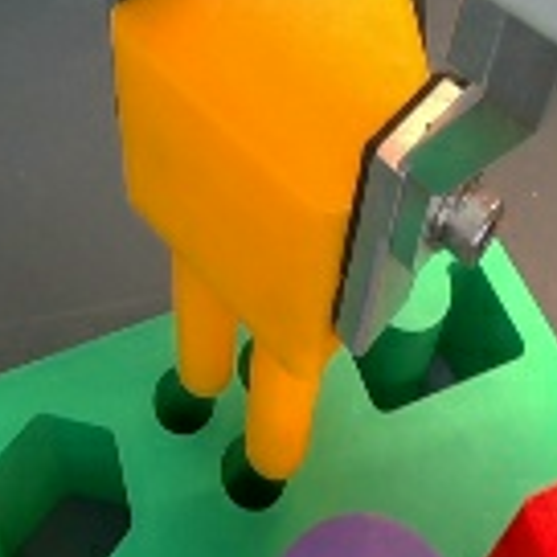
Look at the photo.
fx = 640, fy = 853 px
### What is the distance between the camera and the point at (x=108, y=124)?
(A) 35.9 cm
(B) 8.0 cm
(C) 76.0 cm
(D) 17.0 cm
(A)

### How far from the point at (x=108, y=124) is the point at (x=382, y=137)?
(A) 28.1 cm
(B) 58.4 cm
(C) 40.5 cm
(A)

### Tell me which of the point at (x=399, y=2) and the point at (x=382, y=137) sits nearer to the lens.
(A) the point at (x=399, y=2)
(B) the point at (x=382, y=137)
(B)

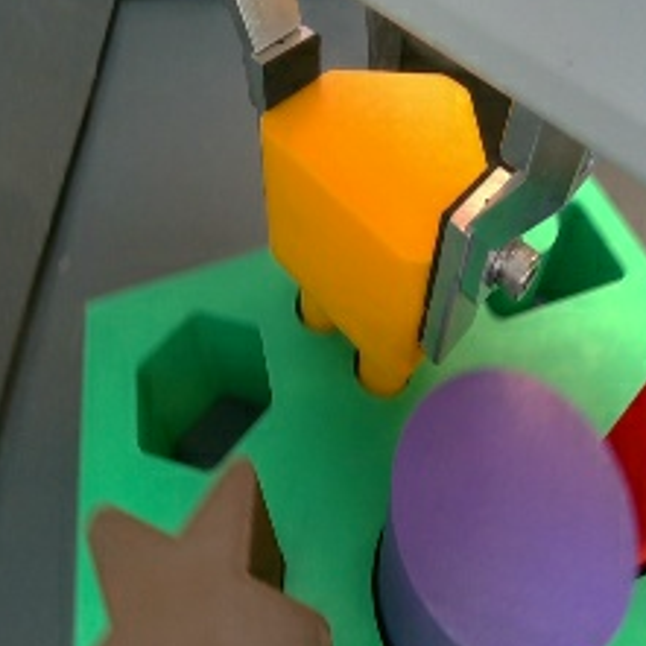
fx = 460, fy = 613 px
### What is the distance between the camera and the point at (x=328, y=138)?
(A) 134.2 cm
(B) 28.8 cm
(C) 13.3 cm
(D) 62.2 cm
(C)

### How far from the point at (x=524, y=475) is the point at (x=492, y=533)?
1.3 cm.

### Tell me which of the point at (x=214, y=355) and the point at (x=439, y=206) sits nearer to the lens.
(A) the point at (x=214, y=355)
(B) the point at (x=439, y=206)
(B)

